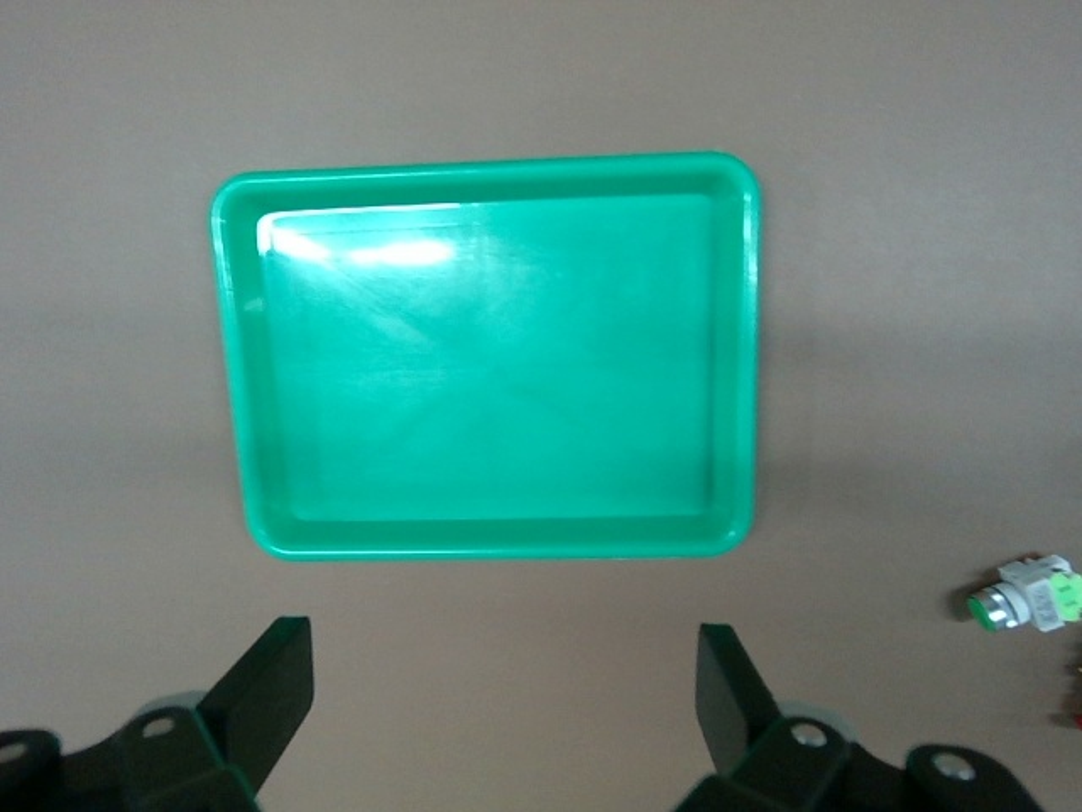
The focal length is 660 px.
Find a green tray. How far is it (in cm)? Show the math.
Location: (491, 359)
Endpoints: (229, 371), (754, 352)
Size in the image = sqrt((754 - 229)^2 + (371 - 352)^2) = 525 px
Real size ≈ 33.7 cm
Distance = focal length * real size / size in the image = 660 * 33.7 / 525 = 42.4 cm
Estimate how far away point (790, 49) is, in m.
0.392
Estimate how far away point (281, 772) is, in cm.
50.7
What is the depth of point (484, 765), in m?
0.498
